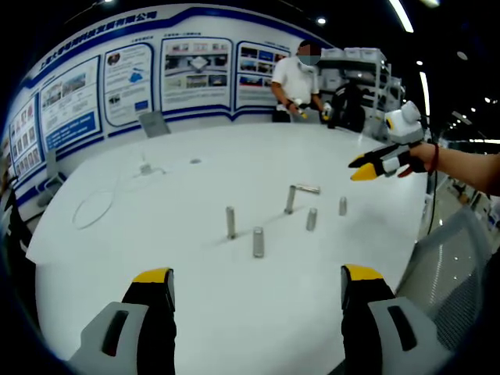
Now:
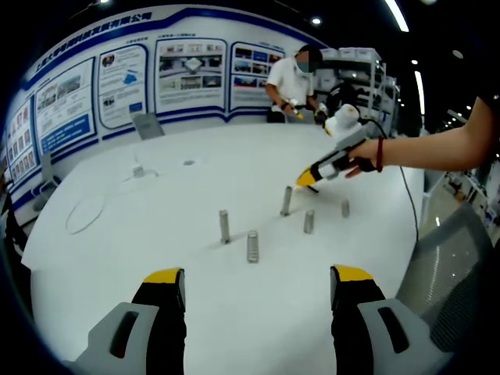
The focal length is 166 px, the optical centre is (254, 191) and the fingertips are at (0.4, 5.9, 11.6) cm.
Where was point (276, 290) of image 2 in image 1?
[281, 285]
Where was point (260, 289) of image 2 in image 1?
[265, 283]
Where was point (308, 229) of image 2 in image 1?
[310, 226]
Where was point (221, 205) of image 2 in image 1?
[226, 201]
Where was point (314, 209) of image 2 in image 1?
[317, 208]
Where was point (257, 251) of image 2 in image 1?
[262, 247]
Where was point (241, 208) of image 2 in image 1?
[245, 205]
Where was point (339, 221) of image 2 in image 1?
[341, 220]
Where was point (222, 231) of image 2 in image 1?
[228, 227]
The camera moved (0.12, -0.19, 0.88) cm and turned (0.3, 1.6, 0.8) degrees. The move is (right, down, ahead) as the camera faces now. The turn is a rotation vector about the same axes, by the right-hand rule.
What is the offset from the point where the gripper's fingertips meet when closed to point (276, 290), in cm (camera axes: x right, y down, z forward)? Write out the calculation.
Same point in image 1: (281, 285)
Lens distortion: too large to triangulate
Estimated depth ≈ 18.1 cm
Right of the camera ≈ 2.9 cm
Down from the camera ≈ 12.5 cm
Offset = (right, down, depth) − fingertips = (2.9, 12.5, 18.1) − (0.4, 5.9, 11.6) = (2.5, 6.6, 6.5) cm
Between the fingers? no
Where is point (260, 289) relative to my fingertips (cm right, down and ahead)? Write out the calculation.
Same point in image 1: (265, 283)
Lens distortion: too large to triangulate
Estimated depth ≈ 18.1 cm
Right of the camera ≈ 0.8 cm
Down from the camera ≈ 12.3 cm
Offset = (right, down, depth) − fingertips = (0.8, 12.3, 18.1) − (0.4, 5.9, 11.6) = (0.4, 6.4, 6.5) cm
Between the fingers? no
